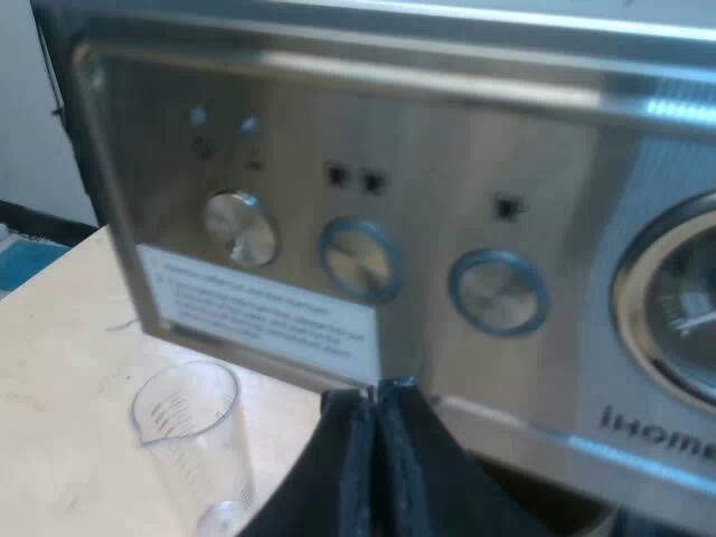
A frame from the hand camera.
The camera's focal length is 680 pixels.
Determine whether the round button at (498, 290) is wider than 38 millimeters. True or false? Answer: False.
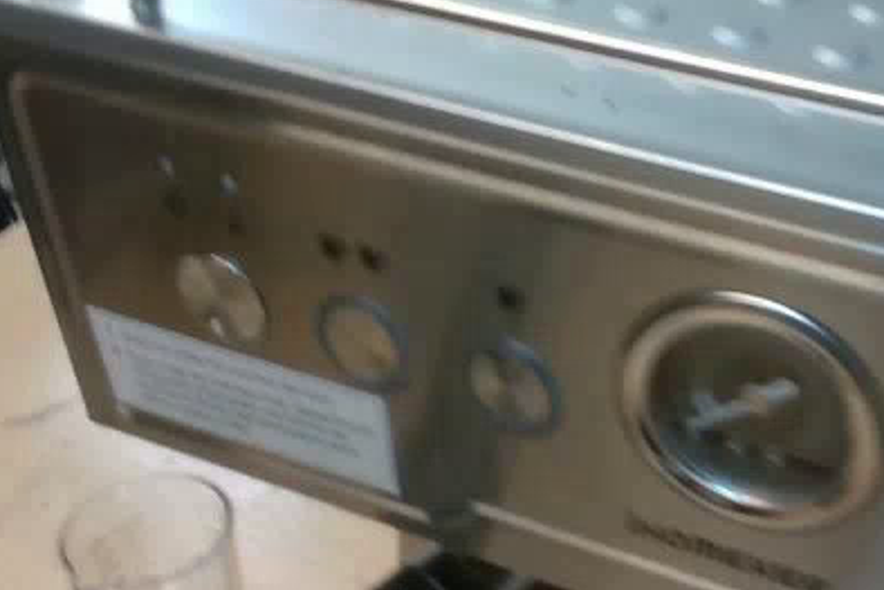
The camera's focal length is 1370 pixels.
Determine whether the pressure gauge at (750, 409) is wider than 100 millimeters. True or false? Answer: False.
